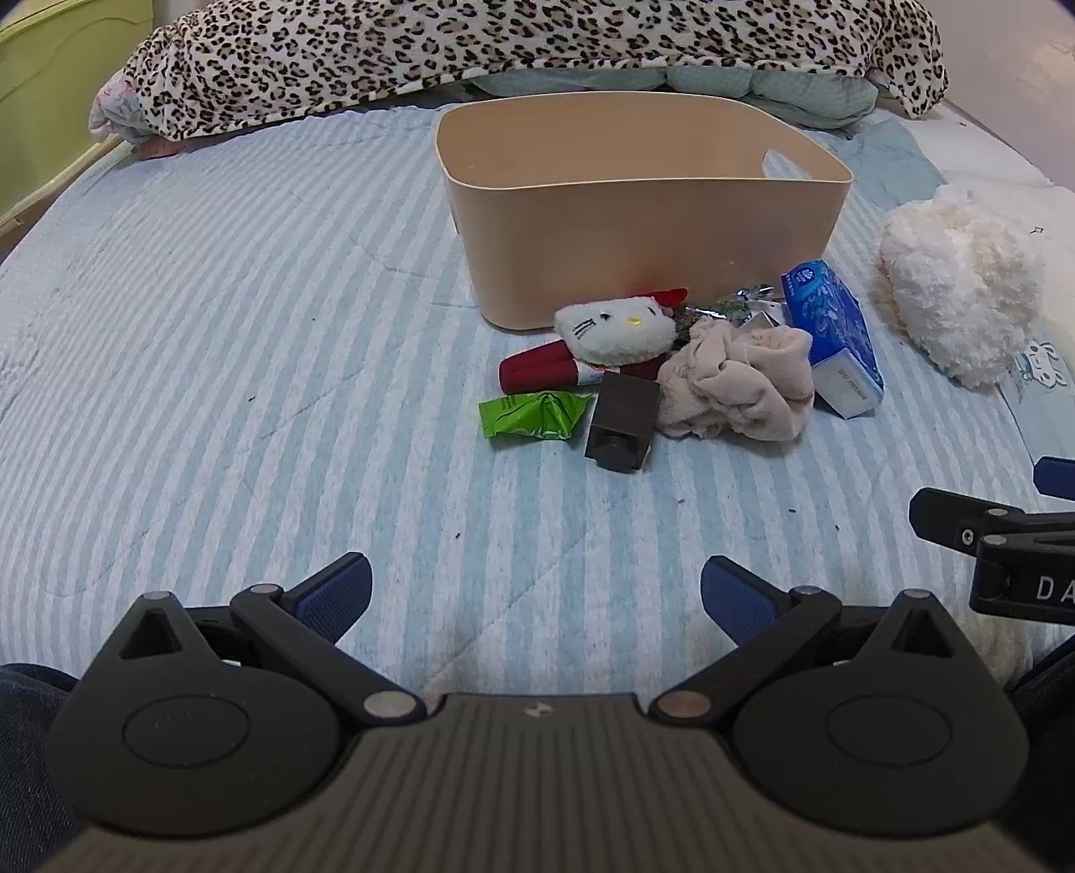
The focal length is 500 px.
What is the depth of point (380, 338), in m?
0.333
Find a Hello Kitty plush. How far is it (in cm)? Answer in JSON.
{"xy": [615, 330], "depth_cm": 27.6}
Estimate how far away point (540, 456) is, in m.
0.276
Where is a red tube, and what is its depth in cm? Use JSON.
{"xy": [538, 366], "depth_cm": 29.4}
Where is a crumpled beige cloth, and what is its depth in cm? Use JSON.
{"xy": [735, 379], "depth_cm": 23.8}
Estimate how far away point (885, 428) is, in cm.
28.6
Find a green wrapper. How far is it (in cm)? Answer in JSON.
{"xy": [531, 416], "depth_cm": 26.9}
